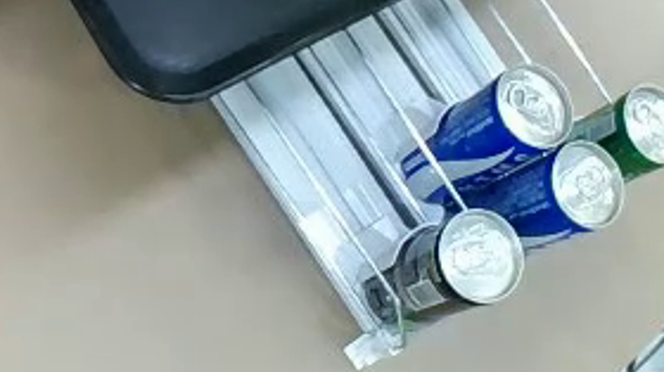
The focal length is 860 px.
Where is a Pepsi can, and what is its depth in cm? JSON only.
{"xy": [513, 122], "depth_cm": 46.9}
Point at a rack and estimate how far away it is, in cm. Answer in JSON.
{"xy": [328, 122], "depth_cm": 58.0}
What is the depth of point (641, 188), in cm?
67.7
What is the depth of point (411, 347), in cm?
57.4
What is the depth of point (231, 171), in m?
0.55
